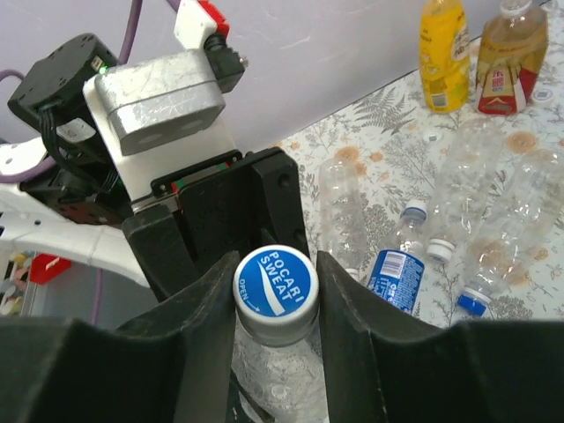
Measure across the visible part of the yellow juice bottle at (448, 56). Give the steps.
True size ≈ 7.7 cm
Edge pixels: (419, 56), (469, 56)
Apparent size = 469 − 419 = 50 px
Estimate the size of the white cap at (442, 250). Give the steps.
True size ≈ 3.0 cm
Edge pixels: (428, 246), (452, 254)
Apparent size = √((452 − 428)² + (254 − 246)²) = 25 px
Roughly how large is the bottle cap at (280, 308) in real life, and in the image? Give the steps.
True size ≈ 3.5 cm
Edge pixels: (266, 246), (289, 344)
Apparent size = √((289 − 266)² + (344 − 246)²) = 101 px
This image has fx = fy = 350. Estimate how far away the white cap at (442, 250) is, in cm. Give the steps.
Distance from the camera = focal length × true size / apparent size = 350 × 3.0 / 25 = 42.0 cm
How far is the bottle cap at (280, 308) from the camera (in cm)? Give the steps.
Distance from the camera = focal length × true size / apparent size = 350 × 3.5 / 101 = 12.1 cm
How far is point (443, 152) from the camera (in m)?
0.55
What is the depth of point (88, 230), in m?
0.44
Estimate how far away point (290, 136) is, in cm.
71.6
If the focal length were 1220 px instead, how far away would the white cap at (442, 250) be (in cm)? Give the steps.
Distance from the camera = focal length × true size / apparent size = 1220 × 3.0 / 25 = 146.4 cm
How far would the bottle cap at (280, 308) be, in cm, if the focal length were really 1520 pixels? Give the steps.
Distance from the camera = focal length × true size / apparent size = 1520 × 3.5 / 101 = 52.7 cm
